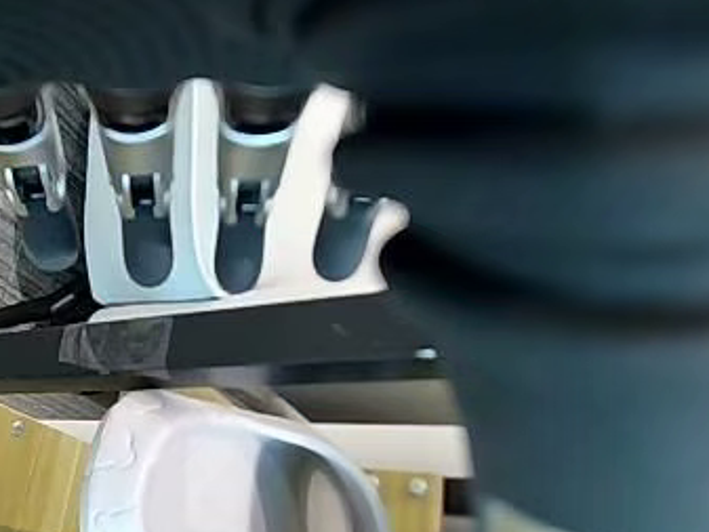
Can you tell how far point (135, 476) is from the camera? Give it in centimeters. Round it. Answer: 24 cm
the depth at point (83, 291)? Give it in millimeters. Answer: 775 mm
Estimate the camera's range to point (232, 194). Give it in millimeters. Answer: 155 mm
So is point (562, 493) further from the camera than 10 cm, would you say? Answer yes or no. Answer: No
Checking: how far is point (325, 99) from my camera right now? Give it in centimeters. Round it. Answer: 68 cm
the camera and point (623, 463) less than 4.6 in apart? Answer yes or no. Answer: Yes
